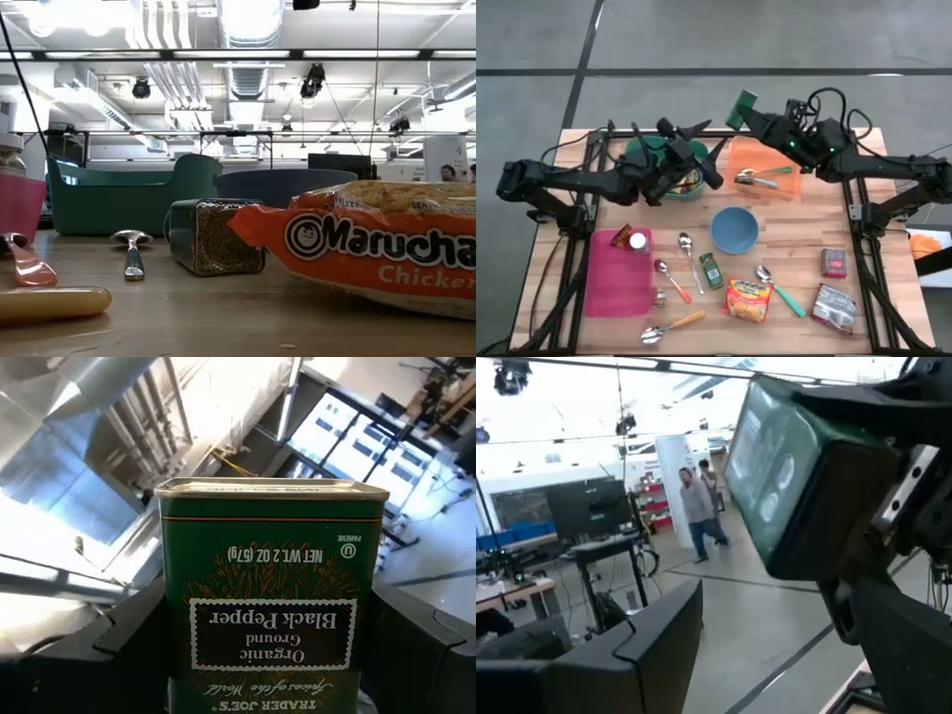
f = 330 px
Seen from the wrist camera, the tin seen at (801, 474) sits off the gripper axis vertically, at thirty-five millimetres up.
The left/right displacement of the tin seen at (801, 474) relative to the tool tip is nine millimetres to the right.
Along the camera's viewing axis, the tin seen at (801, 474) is one hundred fifteen millimetres out.
